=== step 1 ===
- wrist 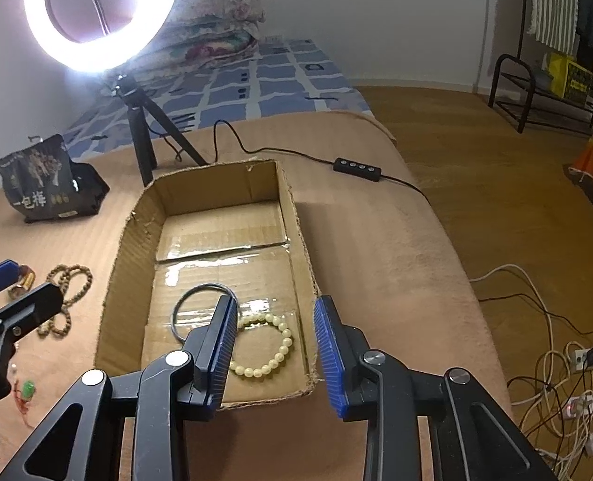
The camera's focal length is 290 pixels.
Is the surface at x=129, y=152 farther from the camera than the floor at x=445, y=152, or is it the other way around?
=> the floor at x=445, y=152
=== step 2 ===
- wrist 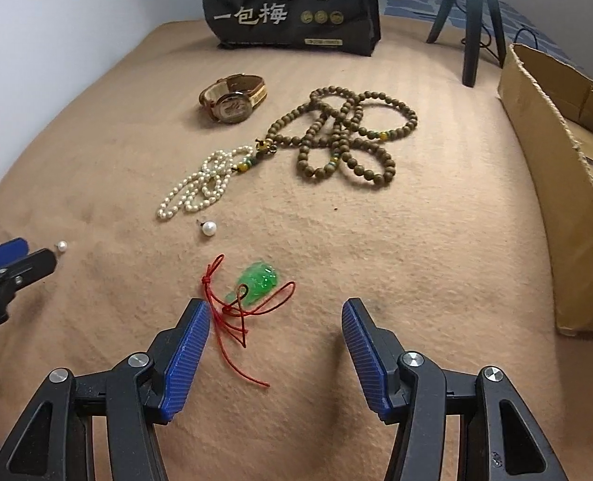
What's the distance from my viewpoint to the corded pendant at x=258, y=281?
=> approx. 14.3 centimeters
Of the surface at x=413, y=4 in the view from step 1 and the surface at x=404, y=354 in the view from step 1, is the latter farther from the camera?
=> no
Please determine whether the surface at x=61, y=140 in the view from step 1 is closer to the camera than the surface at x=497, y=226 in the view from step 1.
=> yes
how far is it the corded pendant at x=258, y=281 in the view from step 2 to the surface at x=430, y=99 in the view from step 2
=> approx. 21.9 centimeters
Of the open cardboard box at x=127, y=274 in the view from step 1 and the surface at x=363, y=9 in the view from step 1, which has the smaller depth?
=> the open cardboard box at x=127, y=274 in the view from step 1
